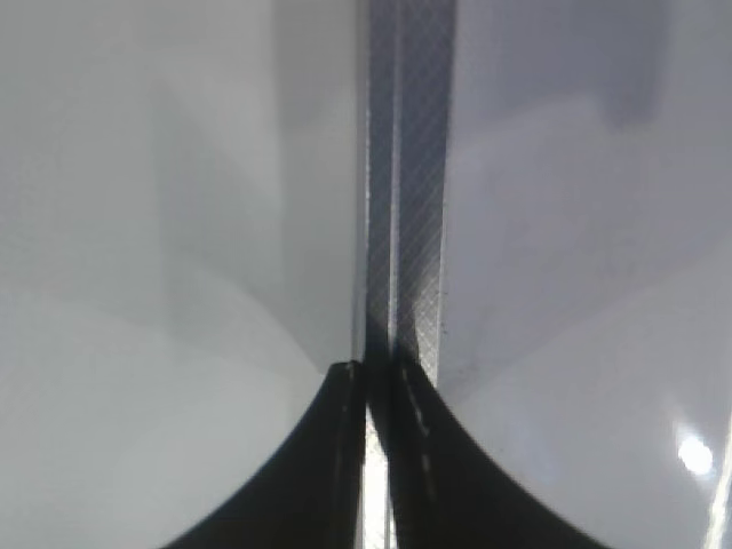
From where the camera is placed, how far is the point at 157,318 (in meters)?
0.12

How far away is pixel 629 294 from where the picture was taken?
0.13 meters

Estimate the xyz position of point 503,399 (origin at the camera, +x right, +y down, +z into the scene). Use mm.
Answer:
(33, 35, 136)

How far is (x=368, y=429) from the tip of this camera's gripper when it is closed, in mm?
13

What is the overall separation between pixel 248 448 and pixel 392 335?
0.05 m

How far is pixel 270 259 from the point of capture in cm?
12.3

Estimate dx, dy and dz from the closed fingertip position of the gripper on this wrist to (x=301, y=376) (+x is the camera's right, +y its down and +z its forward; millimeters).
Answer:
(-18, -7, 13)

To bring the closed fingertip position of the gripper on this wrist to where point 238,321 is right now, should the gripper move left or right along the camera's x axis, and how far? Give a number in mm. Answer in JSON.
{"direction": "left", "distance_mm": 32}

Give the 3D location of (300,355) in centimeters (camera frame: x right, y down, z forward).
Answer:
(-1.5, 2.3, 13.1)

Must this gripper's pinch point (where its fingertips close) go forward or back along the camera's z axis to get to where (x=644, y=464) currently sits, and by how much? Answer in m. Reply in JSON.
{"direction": "forward", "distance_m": 0.027}

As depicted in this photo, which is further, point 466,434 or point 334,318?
point 334,318

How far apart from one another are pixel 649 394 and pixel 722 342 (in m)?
0.02

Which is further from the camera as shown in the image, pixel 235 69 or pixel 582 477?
pixel 582 477

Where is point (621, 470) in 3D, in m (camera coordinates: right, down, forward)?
(0.066, 0.056, 0.147)

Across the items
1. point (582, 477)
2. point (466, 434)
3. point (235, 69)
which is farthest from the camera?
point (582, 477)

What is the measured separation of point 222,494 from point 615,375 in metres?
0.10

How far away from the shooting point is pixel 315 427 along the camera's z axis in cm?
8.9

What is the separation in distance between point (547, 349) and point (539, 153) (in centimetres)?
4.6

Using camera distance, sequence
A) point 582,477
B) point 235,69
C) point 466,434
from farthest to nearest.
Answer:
point 582,477 → point 235,69 → point 466,434

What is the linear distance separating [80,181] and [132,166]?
0.01 meters

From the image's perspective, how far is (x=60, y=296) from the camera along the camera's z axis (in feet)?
0.40

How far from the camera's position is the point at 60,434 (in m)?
0.13

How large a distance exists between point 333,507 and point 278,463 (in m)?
0.01

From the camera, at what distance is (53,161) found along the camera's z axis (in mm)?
112

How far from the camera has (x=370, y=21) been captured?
0.11 metres

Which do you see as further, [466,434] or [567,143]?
[567,143]

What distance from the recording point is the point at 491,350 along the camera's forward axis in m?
0.13
